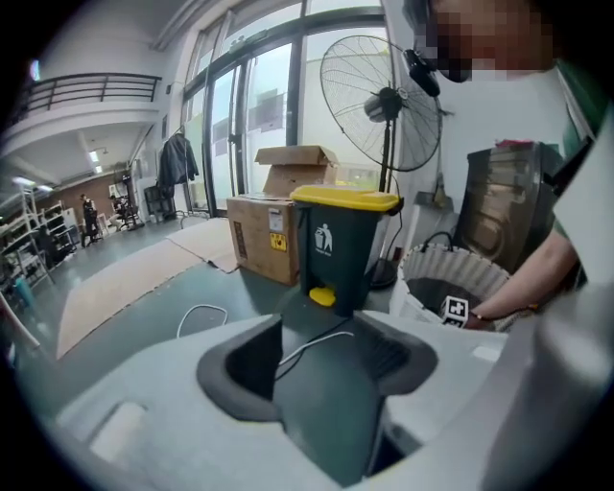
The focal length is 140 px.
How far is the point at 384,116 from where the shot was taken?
22.33 inches

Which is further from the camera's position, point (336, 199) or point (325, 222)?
point (325, 222)

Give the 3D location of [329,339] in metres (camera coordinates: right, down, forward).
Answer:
(0.062, 0.385, 0.512)

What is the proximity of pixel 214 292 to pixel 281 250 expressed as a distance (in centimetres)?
46.1

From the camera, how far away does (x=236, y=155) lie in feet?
5.097

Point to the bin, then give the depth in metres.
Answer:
(342,240), 0.479 metres

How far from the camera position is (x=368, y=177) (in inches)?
46.58

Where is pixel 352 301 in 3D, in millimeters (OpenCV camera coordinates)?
(161, 247, 568)

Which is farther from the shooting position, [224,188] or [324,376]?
[224,188]

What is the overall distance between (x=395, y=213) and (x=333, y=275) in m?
0.354

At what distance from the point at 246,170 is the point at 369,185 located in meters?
1.483

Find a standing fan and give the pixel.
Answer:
[384,101]

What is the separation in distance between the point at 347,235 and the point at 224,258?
976 millimetres

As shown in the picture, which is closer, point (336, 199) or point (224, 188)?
point (336, 199)

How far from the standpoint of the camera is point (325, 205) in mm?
454

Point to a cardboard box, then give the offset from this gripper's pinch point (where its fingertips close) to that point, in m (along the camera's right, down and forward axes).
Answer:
[273,224], offset (-0.196, -0.137, 0.552)

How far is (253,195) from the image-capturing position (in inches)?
34.42

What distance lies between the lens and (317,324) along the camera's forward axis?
56.9 centimetres

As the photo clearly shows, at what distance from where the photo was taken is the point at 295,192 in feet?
1.711

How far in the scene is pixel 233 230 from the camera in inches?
32.29
